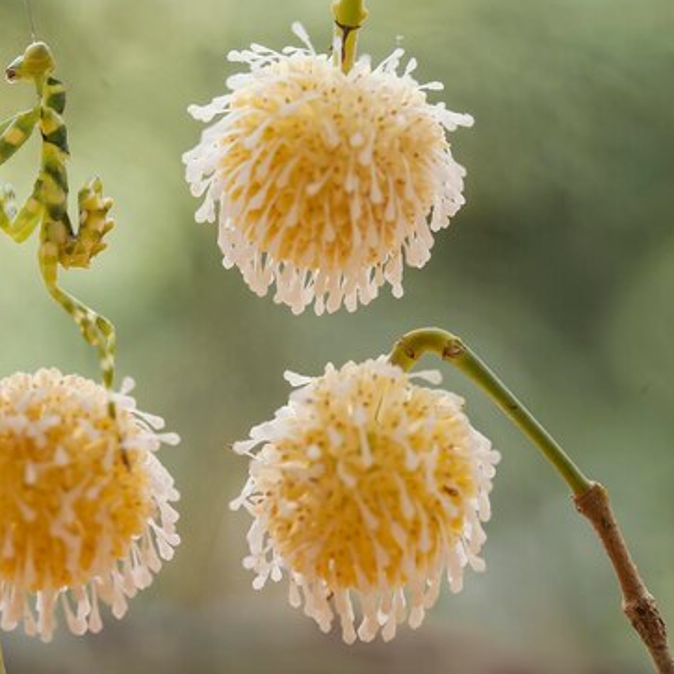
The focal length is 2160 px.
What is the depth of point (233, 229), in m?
0.20
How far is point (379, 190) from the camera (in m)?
0.19
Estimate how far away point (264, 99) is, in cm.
19.2
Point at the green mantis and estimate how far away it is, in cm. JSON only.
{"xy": [4, 147], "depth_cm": 20.1}
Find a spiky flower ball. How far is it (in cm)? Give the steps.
Pixel: (324, 173)
Endpoints: (201, 140), (457, 207)
Span in the image = sqrt((457 - 201)^2 + (207 - 140)^2) = 265 px
True span ≈ 2.3 cm
Distance from the camera = focal length * true span / span in the image = 2160 * 2.3 / 265 = 18.7 cm
